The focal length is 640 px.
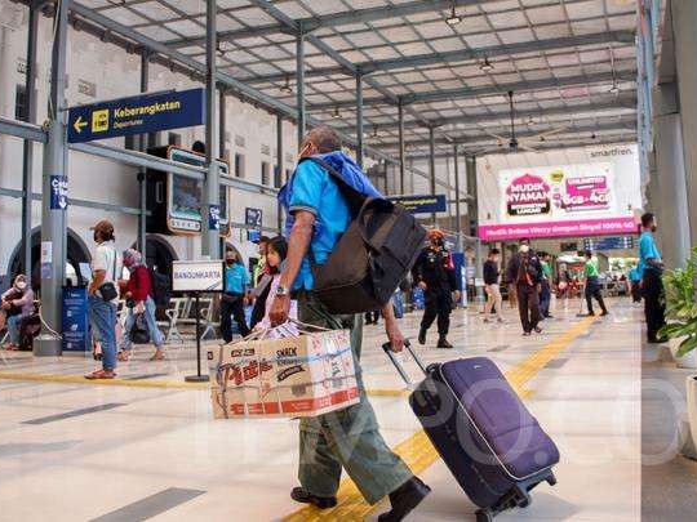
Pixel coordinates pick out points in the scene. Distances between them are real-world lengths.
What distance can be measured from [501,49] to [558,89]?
515cm

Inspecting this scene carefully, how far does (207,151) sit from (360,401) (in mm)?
11374

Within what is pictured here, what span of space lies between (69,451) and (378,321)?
14516mm

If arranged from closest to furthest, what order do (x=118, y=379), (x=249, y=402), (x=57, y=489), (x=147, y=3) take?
(x=249, y=402) → (x=57, y=489) → (x=118, y=379) → (x=147, y=3)

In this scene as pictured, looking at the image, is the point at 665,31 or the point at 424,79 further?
the point at 424,79

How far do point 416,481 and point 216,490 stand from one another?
0.96m

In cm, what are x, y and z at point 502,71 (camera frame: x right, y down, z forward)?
(461, -567, 1909)

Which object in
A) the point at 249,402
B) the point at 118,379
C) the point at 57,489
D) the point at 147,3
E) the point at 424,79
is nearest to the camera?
the point at 249,402

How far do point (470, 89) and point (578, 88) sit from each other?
3864 millimetres

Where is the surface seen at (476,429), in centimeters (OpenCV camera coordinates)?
(44, 58, 217)

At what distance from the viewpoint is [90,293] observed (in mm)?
6280

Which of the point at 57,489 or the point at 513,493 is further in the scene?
the point at 57,489

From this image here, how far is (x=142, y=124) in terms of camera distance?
9342 millimetres

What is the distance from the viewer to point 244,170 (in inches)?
811

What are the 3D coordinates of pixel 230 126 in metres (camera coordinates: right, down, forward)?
(-3.65, -4.16, 19.96)

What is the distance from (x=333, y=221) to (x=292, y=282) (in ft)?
0.96

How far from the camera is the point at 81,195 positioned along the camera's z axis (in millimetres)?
14583

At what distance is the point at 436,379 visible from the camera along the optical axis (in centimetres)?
228

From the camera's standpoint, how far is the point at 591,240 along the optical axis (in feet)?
125

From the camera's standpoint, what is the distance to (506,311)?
2024cm

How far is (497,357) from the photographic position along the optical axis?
717 cm

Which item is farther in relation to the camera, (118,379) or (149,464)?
(118,379)

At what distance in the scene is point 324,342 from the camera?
6.70 ft
